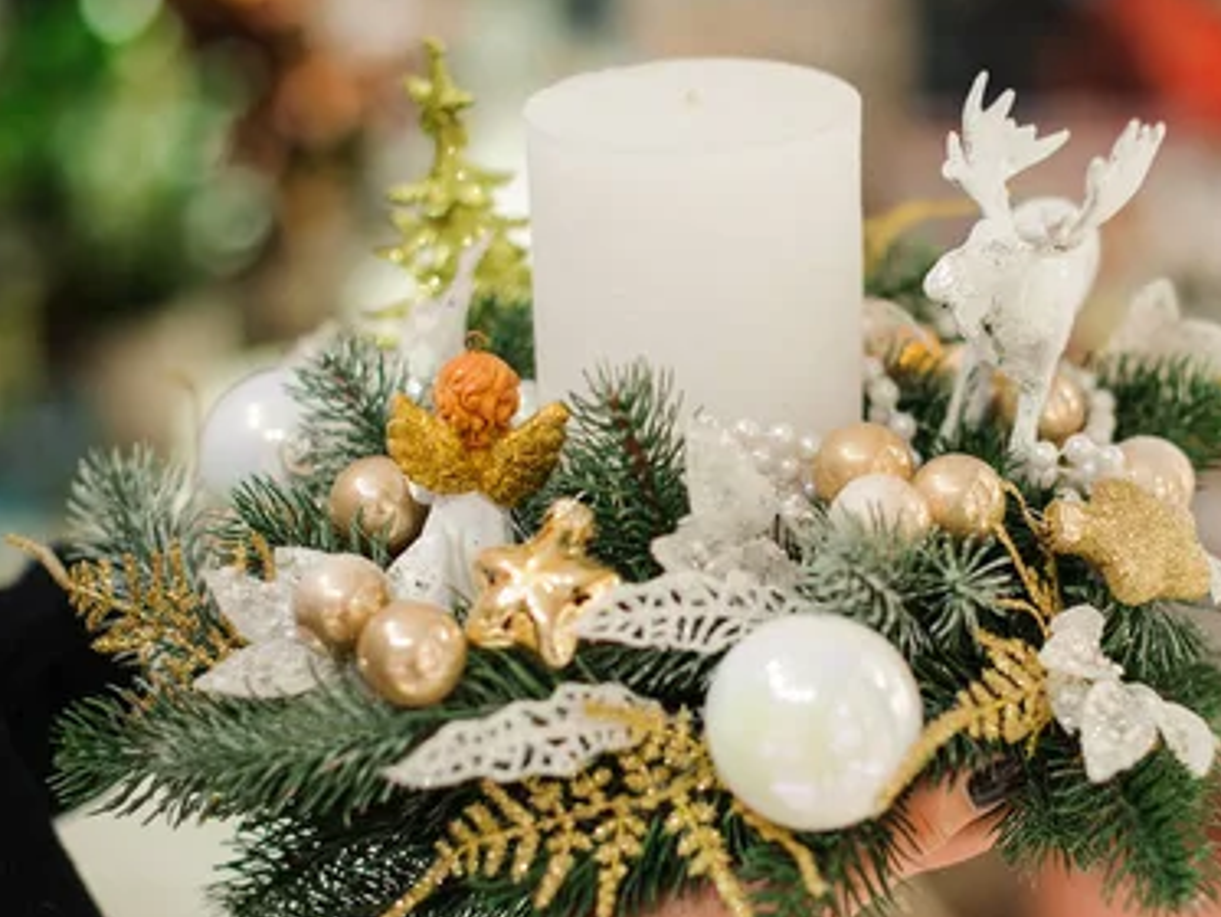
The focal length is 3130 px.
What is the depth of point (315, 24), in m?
1.866
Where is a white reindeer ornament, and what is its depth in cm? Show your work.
Pixel: (1026, 250)
Endpoints: (1013, 437), (1052, 135)
Size in the image = √((1052 - 1013)² + (437 - 135)²) = 305 px
Physical size ≈ 6.7 cm
Depth = focal length · physical size / size in the image = 3130 · 6.7 / 305 = 68.8 cm
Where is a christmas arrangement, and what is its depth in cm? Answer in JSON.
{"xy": [679, 548], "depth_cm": 67.1}
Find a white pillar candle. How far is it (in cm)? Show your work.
Pixel: (702, 234)
Endpoints: (587, 73), (836, 424)
Size in the image = √((836 - 587)² + (424 - 73)²) = 430 px
Physical size ≈ 9.6 cm
Depth = focal length · physical size / size in the image = 3130 · 9.6 / 430 = 69.9 cm
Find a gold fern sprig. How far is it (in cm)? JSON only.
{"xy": [600, 826], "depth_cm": 65.5}
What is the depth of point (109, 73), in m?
1.884
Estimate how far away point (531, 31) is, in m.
1.906
